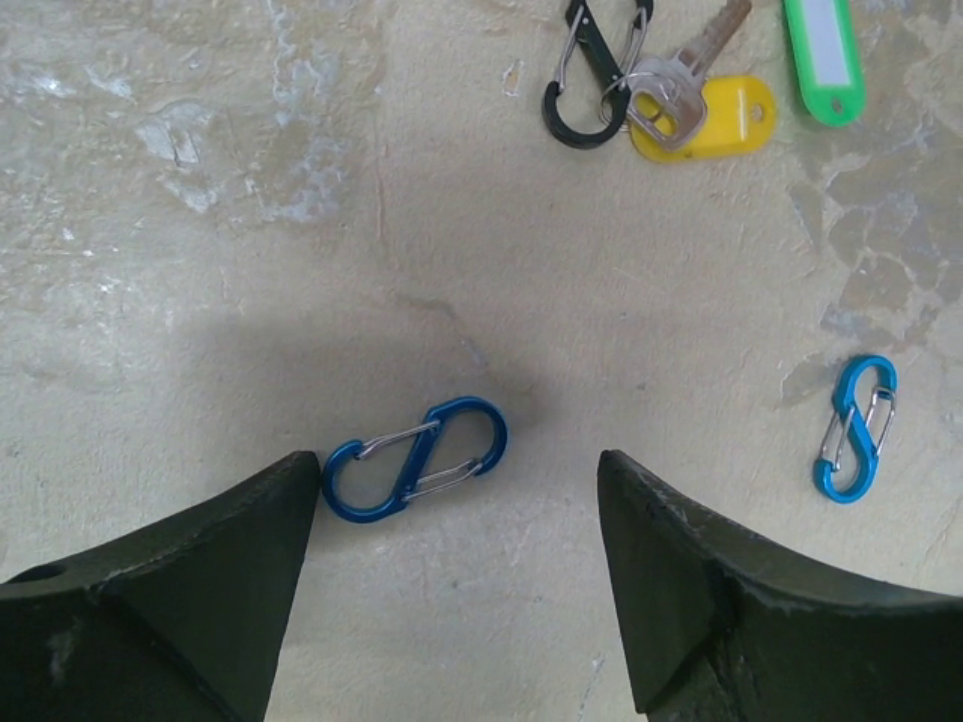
> Tell me if the tool tip is pointed at the blue clip at (410, 488) with no more than 0.9 cm of miss. Format: JSON
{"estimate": false}
> Looking at the gripper, is the black clip at (587, 33) off to its left or its right? Format: JSON
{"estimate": "right"}
> What lateral offset do the fingertips have to make up to be aligned with the green-tagged key at (820, 23)? (Unit: centimetres) Format: JSON Positive means right.
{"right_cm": 10.6}
> My fingers vs the yellow-tagged key at (741, 121): how far apart, left to right? (Unit: centimetres) Format: JSON Positive means right.
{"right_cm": 8.3}
